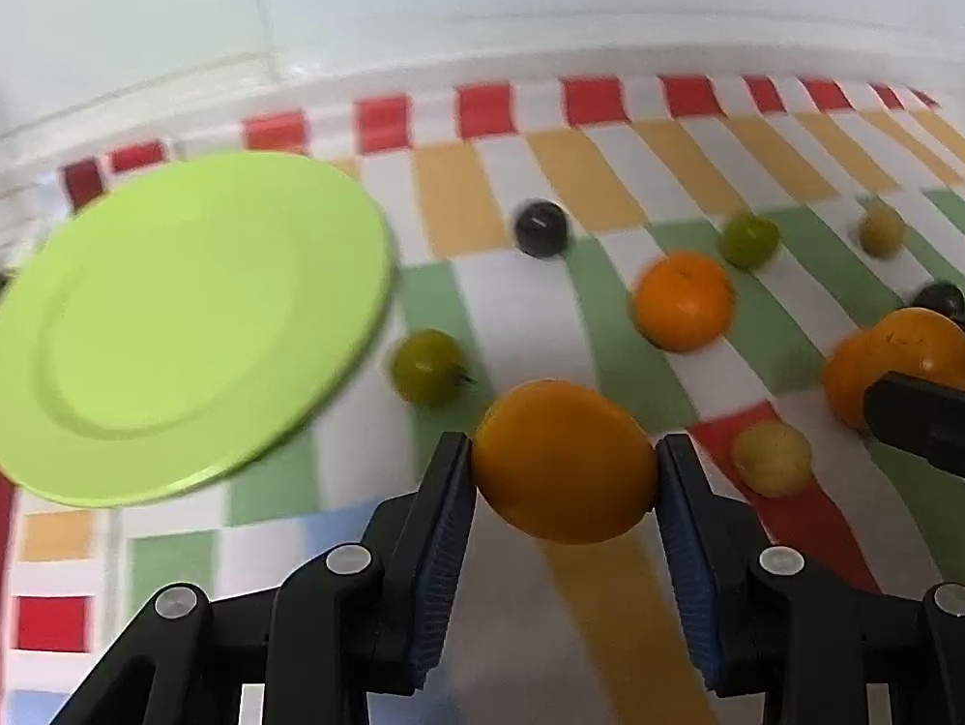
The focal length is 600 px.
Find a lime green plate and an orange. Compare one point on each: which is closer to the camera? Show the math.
Lime green plate: at (175, 328), depth ≈ 22.6 cm
Orange: at (562, 464), depth ≈ 10.3 cm
Compare the depths: 10.3 < 22.6
Closer: orange
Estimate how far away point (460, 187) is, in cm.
31.7
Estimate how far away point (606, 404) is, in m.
0.12
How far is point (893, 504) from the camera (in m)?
0.19
